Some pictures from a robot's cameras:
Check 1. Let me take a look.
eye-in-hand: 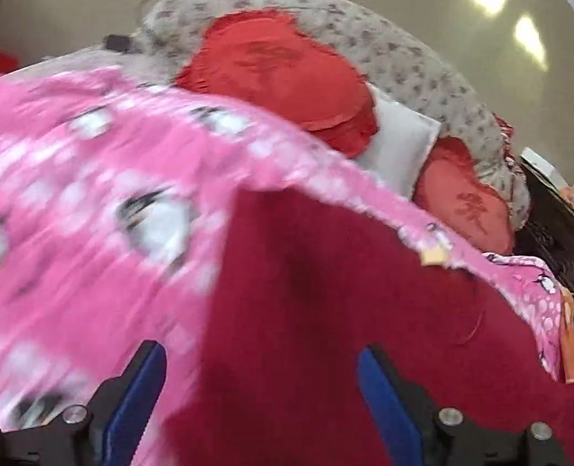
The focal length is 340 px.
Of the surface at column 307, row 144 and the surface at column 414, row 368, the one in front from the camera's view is the surface at column 414, row 368.
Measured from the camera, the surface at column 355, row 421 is seventeen centimetres away.
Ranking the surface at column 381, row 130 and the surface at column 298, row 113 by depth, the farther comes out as the surface at column 381, row 130.
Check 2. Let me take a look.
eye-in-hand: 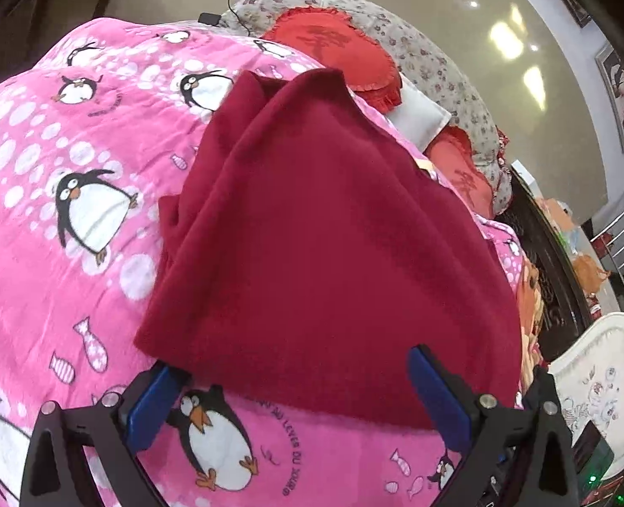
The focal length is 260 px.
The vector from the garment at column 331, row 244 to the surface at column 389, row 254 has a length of five centimetres.
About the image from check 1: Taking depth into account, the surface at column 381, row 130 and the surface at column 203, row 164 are fifty-eight centimetres apart.
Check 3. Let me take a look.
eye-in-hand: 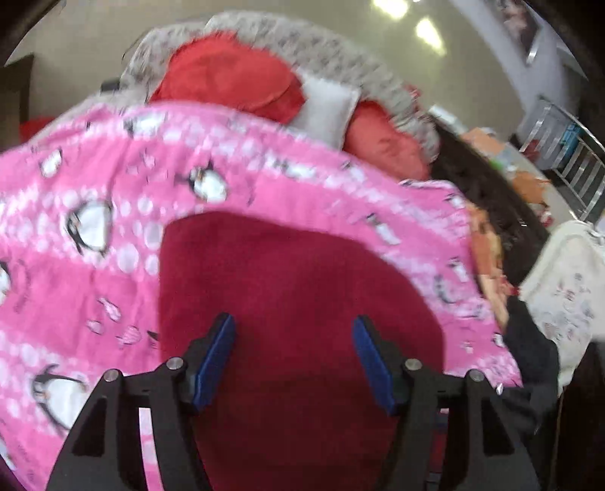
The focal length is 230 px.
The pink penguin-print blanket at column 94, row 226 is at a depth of thirteen centimetres.
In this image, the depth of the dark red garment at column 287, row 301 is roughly fourteen centimetres.
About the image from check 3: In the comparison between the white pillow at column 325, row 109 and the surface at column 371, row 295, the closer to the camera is the surface at column 371, row 295.
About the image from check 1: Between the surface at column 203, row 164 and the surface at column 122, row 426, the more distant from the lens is the surface at column 203, row 164.
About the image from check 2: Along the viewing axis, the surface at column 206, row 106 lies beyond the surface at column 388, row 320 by two centimetres.
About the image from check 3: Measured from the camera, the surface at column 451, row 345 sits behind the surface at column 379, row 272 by five centimetres.
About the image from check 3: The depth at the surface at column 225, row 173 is twenty centimetres.
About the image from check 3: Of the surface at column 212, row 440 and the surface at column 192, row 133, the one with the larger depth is the surface at column 192, row 133.
